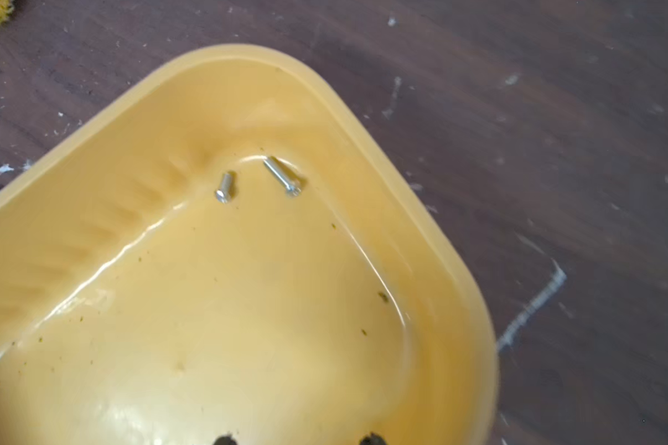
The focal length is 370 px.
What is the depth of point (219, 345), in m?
0.185
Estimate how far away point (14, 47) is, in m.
0.224
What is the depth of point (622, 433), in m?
0.160
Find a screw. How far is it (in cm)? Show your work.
Location: (272, 162)
Edges: (268, 156), (297, 195)
Size in the image = √((297 − 268)² + (195 − 156)²) = 49 px
True size ≈ 2.4 cm
Distance from the camera = focal length × true size / size in the image = 370 × 2.4 / 49 = 18.1 cm
